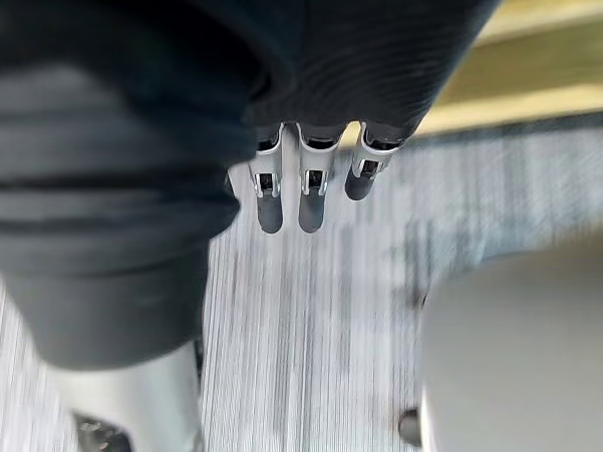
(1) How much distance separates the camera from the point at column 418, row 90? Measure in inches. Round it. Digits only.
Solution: 3
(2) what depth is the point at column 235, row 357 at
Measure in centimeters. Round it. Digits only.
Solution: 63
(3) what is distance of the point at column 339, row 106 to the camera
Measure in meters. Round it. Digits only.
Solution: 0.08
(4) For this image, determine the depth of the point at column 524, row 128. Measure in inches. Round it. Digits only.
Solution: 20
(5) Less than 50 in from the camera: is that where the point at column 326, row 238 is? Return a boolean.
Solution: True
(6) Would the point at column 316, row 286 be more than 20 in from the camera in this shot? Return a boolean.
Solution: True
